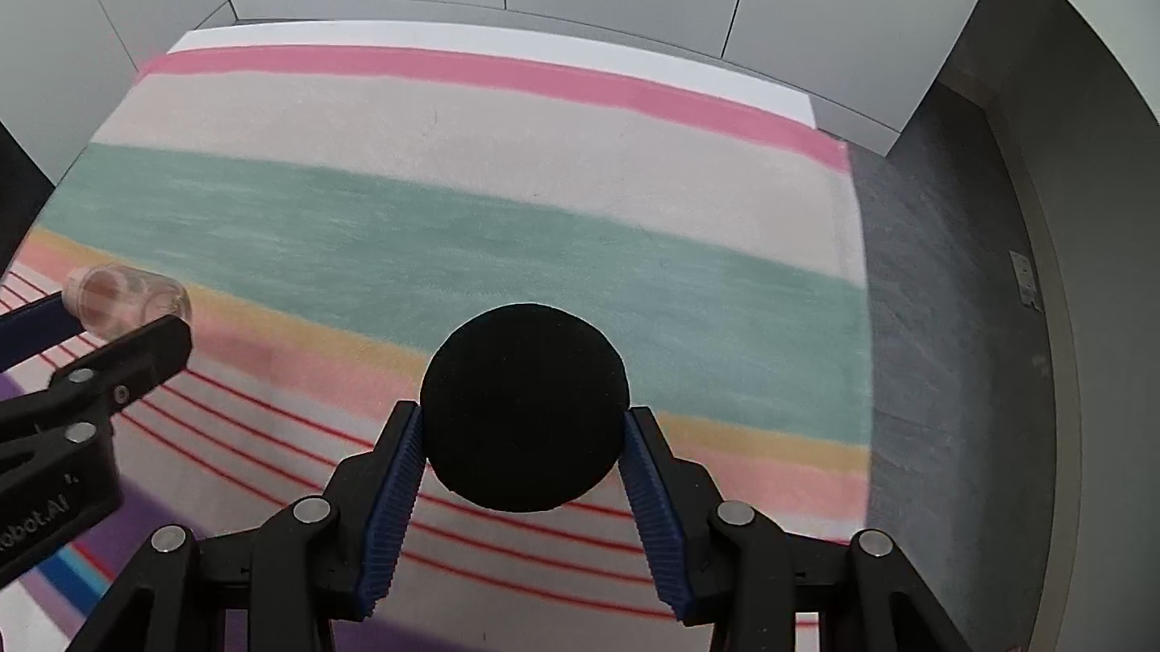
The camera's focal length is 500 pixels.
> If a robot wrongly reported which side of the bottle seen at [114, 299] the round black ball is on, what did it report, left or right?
left
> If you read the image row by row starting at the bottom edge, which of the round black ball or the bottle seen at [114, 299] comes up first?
the round black ball
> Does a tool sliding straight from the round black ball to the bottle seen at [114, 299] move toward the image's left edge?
yes
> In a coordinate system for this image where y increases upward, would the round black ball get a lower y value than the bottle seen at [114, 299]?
yes
